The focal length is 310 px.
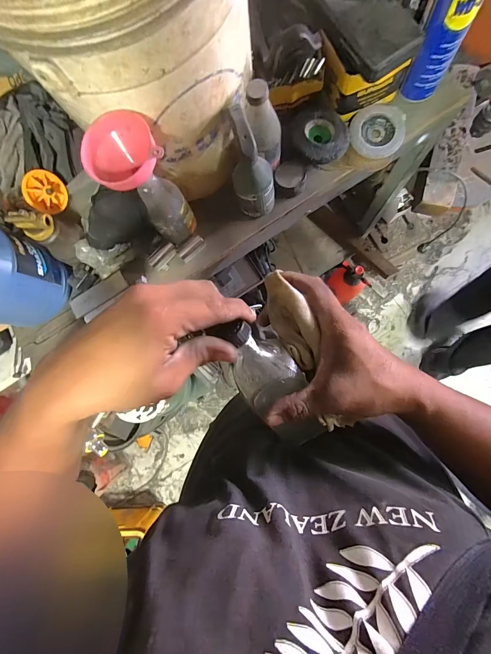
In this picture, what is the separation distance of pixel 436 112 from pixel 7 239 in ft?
2.320

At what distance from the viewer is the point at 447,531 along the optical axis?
227 millimetres

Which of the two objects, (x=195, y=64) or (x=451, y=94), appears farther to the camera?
(x=451, y=94)

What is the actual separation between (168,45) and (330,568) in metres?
0.460

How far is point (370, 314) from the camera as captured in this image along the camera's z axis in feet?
4.854

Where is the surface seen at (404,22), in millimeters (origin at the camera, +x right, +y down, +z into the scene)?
(236, -453, 462)

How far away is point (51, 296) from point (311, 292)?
17.70 inches

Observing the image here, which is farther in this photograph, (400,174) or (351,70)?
(400,174)

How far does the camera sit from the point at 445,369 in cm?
124.5

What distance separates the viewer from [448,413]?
279 millimetres

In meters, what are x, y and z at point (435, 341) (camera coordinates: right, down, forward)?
(0.852, 0.065, 1.391)

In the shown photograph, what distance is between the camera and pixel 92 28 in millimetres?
256

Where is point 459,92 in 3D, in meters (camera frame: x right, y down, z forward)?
(0.357, -0.391, 0.516)

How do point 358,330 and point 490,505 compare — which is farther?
point 490,505

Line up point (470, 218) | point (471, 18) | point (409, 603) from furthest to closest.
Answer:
1. point (470, 218)
2. point (471, 18)
3. point (409, 603)

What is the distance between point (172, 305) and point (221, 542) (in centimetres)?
17.7

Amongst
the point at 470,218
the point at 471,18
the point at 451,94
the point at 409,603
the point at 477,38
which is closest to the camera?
the point at 409,603

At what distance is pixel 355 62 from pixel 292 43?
4.61 inches

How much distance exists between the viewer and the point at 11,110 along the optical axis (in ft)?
1.549

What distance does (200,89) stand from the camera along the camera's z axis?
0.359 metres

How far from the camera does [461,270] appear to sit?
1.452m

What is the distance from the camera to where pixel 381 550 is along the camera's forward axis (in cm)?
21.5

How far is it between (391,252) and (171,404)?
1.169m
